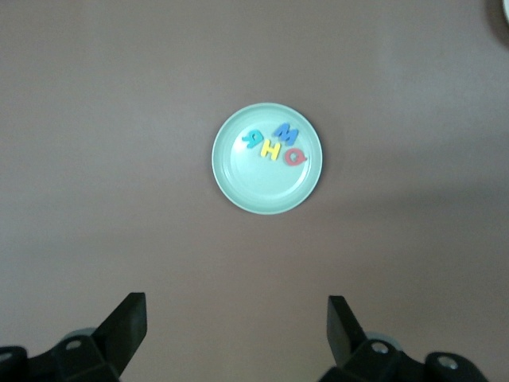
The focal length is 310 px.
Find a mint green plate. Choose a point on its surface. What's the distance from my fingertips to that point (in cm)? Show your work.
Where the fingertips would meet: pixel (237, 311), depth ≈ 16.4 cm
Mint green plate: pixel (267, 185), depth ≈ 58.4 cm
Forward = object depth − fingertip depth = 58.4 − 16.4 = 42.0 cm
Right of the fingertips ≈ 3.0 cm
Down from the fingertips ≈ -8.0 cm
Straight-line distance = √(forward² + right² + down²) = √(42.0² + 3.0² + (-8.0)²) = 42.9 cm
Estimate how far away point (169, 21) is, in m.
0.557
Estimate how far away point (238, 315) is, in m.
0.638
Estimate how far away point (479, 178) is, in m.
0.557
